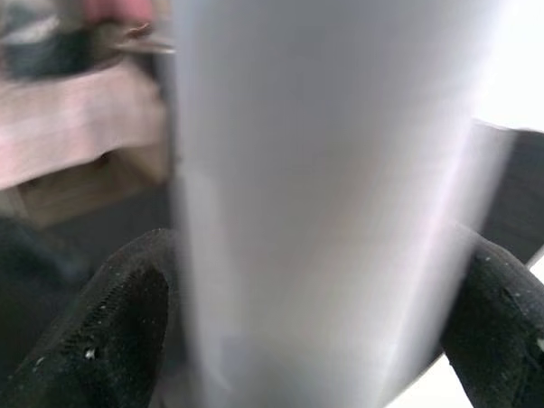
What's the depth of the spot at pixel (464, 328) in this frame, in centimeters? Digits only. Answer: 7.5
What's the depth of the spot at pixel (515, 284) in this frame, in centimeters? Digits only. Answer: 6.7
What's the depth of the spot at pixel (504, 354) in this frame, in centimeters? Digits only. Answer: 6.7
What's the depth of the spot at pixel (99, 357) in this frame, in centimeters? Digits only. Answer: 6.1
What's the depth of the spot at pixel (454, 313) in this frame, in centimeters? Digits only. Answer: 7.7
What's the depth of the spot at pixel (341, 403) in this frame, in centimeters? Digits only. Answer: 7.3
